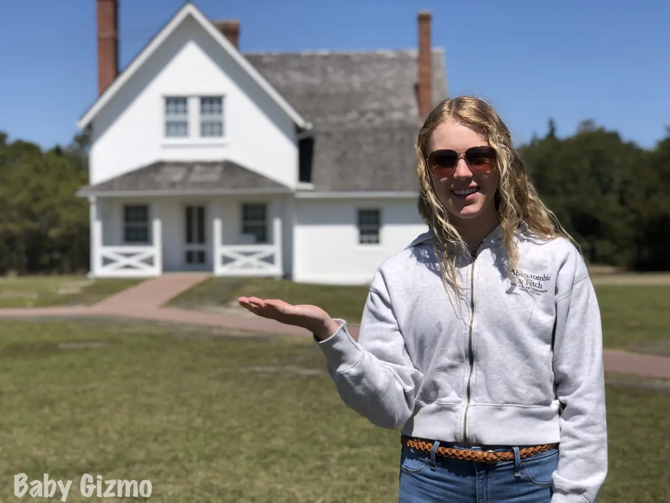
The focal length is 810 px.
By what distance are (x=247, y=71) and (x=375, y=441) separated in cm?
2111

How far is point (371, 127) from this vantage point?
93.9 ft

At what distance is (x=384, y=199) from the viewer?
2734 centimetres

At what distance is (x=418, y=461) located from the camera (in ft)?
8.70

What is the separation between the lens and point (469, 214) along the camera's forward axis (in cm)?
270

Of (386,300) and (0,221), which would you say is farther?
(0,221)

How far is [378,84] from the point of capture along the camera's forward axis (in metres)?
30.6

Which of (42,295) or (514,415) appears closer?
(514,415)

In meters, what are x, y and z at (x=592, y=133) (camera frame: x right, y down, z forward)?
(18.02, -8.22, 56.81)

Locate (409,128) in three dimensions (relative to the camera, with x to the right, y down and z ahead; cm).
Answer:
(262, -433, 2858)

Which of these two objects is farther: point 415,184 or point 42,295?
point 415,184

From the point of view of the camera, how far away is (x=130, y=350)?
13.1 meters

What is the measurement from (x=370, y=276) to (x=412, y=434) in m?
25.5

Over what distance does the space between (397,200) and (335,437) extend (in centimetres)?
2027

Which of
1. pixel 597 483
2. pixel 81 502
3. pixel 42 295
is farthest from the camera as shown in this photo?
pixel 42 295

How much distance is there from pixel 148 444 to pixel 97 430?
0.78 meters

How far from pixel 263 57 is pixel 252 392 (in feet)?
79.3

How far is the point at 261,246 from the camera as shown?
2658cm

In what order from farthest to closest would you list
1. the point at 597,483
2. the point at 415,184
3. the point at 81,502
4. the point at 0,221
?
the point at 0,221 → the point at 415,184 → the point at 81,502 → the point at 597,483

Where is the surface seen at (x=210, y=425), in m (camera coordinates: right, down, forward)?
(-1.22, 1.70, 7.94)

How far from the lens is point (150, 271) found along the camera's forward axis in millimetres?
26625

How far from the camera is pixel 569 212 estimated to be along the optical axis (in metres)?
52.1

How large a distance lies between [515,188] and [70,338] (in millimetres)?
13341
